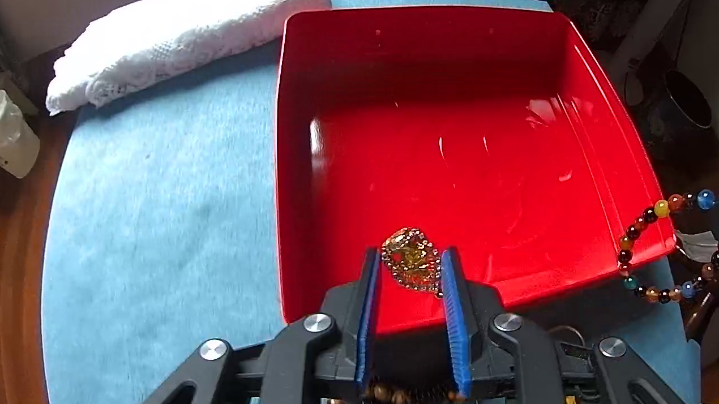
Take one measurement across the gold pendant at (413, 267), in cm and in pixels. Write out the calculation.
Physical size ≈ 1.9 cm
Opposite edges: (395, 281), (437, 250)
Apparent size = √((437 - 395)² + (281 - 250)²) = 52 px
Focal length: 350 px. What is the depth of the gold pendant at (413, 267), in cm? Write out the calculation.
Distance = focal length · physical size / apparent size = 350 · 1.9 / 52 = 12.8 cm
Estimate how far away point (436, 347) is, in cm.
20.1
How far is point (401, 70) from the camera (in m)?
0.305
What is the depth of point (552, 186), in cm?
26.7
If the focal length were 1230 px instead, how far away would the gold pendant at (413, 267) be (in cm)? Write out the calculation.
Distance = focal length · physical size / apparent size = 1230 · 1.9 / 52 = 44.9 cm
